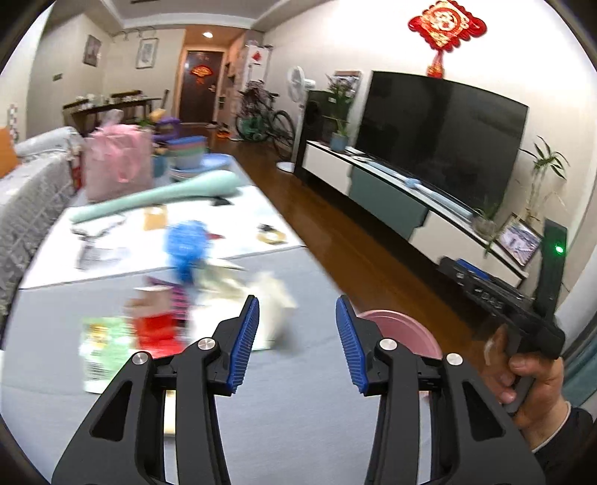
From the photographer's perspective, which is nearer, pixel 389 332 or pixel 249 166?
pixel 389 332

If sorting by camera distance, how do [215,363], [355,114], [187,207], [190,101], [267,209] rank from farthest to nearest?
[190,101], [355,114], [267,209], [187,207], [215,363]

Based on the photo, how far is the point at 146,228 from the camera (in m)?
0.399

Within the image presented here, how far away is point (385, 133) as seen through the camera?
1305 millimetres

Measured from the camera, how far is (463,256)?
2.753ft

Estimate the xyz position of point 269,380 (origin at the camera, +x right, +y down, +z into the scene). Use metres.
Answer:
(-0.032, 0.151, 0.219)

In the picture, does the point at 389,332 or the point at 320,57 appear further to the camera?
the point at 320,57

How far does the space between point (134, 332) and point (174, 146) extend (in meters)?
0.575

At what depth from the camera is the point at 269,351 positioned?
251mm

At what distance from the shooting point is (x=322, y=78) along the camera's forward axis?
6.619 ft

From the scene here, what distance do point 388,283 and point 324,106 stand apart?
1.507 metres

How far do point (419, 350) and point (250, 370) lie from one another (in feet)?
1.510

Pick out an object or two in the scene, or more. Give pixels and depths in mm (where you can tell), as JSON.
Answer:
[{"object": "crumpled blue bag", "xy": [187, 246], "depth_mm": 292}, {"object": "crumpled white paper wad", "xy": [274, 302]}]

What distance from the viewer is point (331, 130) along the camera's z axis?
5.360ft

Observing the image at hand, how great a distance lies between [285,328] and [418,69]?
5.877ft

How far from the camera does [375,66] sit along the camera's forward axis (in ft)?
4.644

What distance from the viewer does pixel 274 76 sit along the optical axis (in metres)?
2.936

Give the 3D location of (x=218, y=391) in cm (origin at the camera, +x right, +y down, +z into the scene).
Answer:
(-2.7, 4.9, 6.1)
